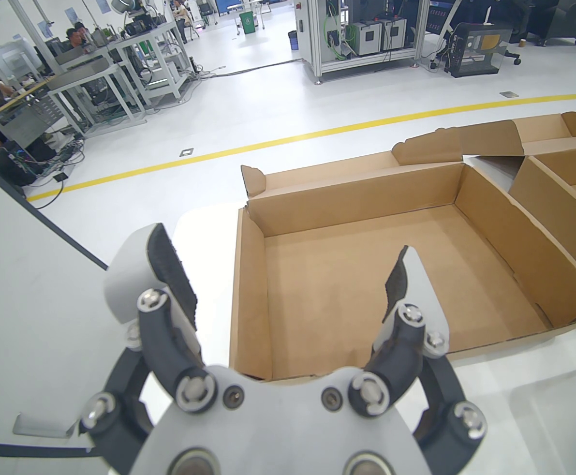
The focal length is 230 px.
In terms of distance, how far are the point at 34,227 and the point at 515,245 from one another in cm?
73.6

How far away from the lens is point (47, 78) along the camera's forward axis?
8.741 ft

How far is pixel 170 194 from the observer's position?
1779 mm

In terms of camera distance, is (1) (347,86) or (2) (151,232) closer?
(2) (151,232)

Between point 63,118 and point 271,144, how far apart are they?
4.029 meters

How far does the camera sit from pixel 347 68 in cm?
279.8

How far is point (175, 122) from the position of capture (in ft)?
8.879

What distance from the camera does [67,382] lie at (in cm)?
39.9

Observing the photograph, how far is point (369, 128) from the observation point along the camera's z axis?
1.908 metres

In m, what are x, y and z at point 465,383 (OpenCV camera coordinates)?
(0.168, 0.138, 0.209)

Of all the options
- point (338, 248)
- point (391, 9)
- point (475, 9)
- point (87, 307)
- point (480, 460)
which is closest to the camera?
point (480, 460)

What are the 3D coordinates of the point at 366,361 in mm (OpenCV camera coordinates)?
(79, 125, 233)

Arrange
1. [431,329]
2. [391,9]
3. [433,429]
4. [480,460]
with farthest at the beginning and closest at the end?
[391,9] > [480,460] > [431,329] > [433,429]

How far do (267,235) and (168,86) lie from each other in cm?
375.1

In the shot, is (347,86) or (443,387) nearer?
(443,387)

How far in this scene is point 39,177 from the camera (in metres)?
2.463

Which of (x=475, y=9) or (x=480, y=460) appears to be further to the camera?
(x=475, y=9)

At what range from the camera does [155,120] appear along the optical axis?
2.891m

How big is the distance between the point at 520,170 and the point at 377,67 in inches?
127.37

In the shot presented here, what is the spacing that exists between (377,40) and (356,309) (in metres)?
3.251

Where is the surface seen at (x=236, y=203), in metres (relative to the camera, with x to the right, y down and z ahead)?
(-0.098, -0.064, 0.440)

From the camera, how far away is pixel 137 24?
263.8cm

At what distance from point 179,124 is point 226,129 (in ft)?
2.519
